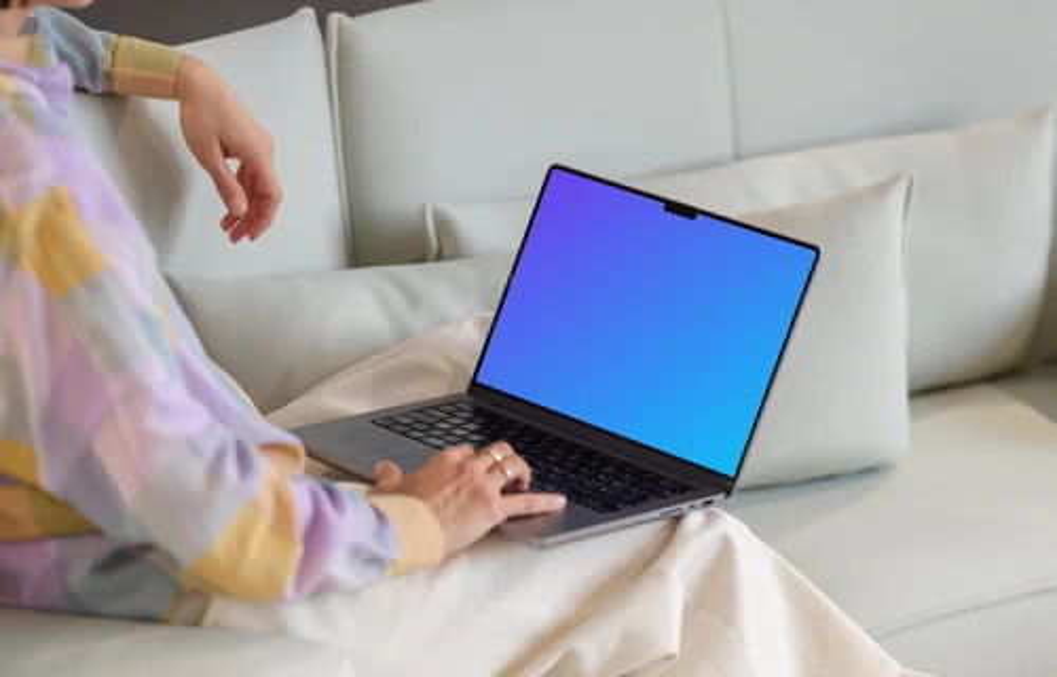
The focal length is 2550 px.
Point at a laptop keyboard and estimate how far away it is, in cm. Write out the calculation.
Location: (540, 455)
Endpoints: (375, 422), (688, 489)
Size in pixels = √((688 - 375)² + (489 - 422)²) = 320 px
Physical size ≈ 22.9 cm
Depth = focal length · physical size / size in pixels = 2550 · 22.9 / 320 = 182.5 cm
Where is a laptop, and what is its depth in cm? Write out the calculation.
Location: (612, 360)
Endpoints: (358, 474), (810, 246)
Size in pixels = √((810 - 358)² + (474 - 246)²) = 506 px
Physical size ≈ 37.2 cm
Depth = focal length · physical size / size in pixels = 2550 · 37.2 / 506 = 187.5 cm
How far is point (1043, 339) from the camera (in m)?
2.357
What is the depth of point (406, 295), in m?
2.066
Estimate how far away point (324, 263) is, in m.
2.121
